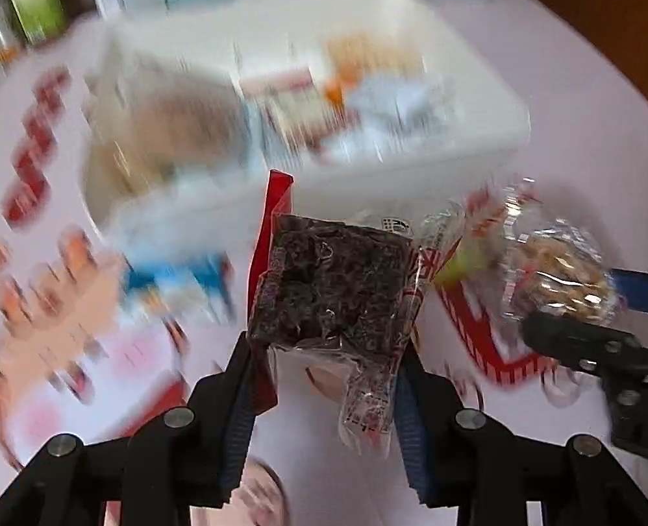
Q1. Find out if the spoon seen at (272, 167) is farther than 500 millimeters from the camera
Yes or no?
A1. no spoon in this image

Q2. Find the dark snack. Give the pixel, then the depth in mm.
A2. (334, 283), 105 millimeters

